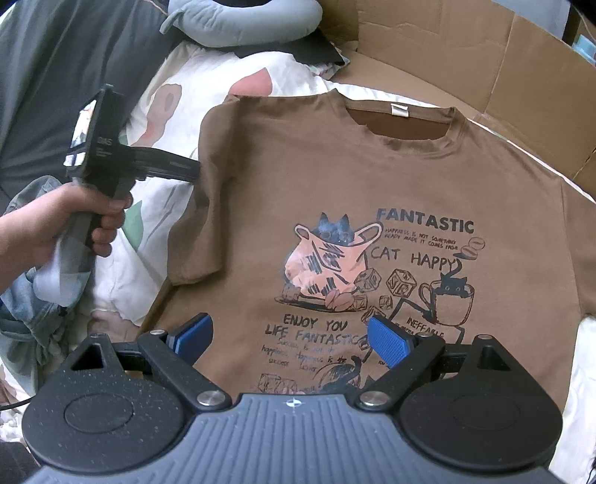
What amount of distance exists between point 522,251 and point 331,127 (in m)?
0.31

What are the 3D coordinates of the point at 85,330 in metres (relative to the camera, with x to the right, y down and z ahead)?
(-0.316, 0.121, 0.313)

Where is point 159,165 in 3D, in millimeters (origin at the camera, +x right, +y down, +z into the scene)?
(-140, -88, 251)

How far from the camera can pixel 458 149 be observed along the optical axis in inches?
12.54

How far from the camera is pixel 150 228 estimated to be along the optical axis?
34.2 cm

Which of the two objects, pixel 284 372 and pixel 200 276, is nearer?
pixel 284 372

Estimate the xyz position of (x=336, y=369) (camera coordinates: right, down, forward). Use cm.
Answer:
(4.0, 11.5, 24.6)

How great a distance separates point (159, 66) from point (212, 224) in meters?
0.38

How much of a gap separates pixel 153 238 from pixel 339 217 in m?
0.24

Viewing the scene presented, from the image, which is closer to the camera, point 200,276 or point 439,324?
point 439,324

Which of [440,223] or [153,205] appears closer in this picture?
[440,223]

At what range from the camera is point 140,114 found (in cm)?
42.4

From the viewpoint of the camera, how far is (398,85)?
1.397 ft

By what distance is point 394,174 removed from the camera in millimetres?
316

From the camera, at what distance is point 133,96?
40.5 centimetres

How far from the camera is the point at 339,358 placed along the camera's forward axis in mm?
250

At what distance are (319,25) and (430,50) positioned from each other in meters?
0.27

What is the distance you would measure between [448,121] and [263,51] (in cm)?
32.8

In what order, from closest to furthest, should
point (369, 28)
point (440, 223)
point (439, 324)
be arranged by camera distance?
point (439, 324) → point (440, 223) → point (369, 28)

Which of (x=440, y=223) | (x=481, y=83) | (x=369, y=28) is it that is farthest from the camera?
(x=369, y=28)

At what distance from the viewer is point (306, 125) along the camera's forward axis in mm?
365

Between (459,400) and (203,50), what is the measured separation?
0.62m

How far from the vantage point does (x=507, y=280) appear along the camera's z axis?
0.25 metres
